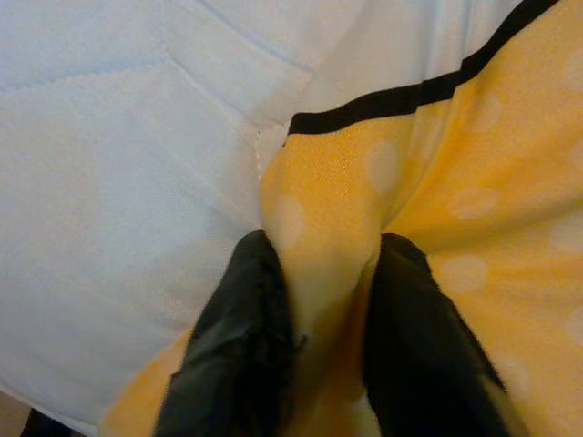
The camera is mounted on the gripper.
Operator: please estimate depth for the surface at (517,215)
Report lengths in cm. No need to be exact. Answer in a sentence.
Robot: The camera is separated from the surface at (517,215) by 9 cm.
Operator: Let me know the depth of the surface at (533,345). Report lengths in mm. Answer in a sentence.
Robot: The surface at (533,345) sits 89 mm from the camera.
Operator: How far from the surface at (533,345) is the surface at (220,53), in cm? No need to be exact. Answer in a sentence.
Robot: As the crow flies, the surface at (220,53) to the surface at (533,345) is 11 cm.
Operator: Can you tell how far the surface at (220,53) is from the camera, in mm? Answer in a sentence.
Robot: The surface at (220,53) sits 93 mm from the camera.
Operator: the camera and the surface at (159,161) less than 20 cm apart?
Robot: Yes
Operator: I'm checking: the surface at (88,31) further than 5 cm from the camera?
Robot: Yes
